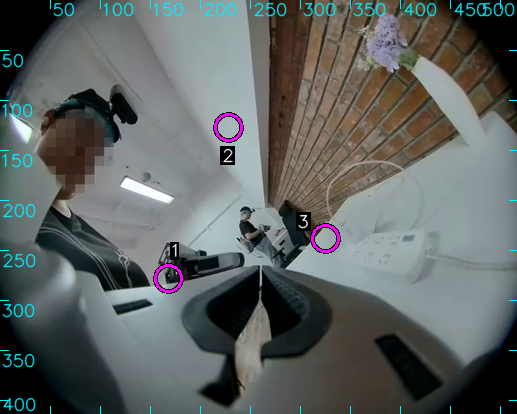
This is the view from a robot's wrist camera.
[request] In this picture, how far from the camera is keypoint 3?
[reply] 53.8 cm
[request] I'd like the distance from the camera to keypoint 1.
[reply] 17.0 cm
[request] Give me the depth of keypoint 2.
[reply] 97.4 cm
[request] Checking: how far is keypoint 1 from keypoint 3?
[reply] 60.4 cm
